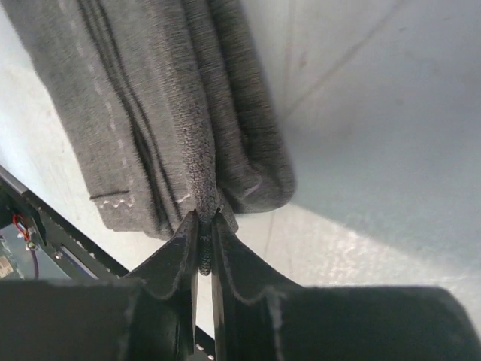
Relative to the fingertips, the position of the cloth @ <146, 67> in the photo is higher.
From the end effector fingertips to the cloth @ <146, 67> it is 7.8 centimeters.
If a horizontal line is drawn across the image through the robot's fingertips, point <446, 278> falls below it.
